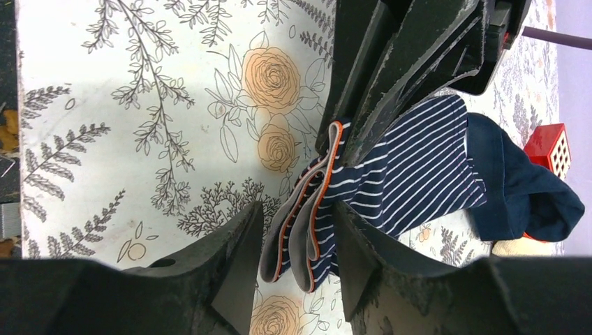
i need the depth for pixel (433,158) -> Looks like 9.1 inches.
What's the z-distance of pixel (248,100) from the camera? -> It's 6.7 inches away.
Need the closer of pixel (230,173) and pixel (93,47) to the camera. -> Pixel (93,47) is nearer.
Find the depth of pixel (111,75). -> Somewhere near 5.2 inches.
Which object lies further away from the lens, pixel (115,107) or pixel (292,18)? -> The more distant is pixel (292,18).
Kindly provide the distance between pixel (111,75) and pixel (292,18). -> About 4.4 inches, straight-line.
